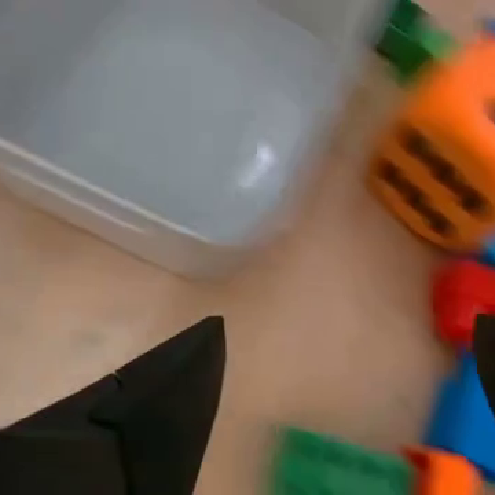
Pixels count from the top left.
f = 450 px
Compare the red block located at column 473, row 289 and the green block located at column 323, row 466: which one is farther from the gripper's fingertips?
The red block.
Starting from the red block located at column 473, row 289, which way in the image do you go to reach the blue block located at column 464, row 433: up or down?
Down.
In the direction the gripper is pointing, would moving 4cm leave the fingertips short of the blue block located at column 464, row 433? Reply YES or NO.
YES.
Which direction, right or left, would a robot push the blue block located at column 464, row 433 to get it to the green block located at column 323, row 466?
Left.
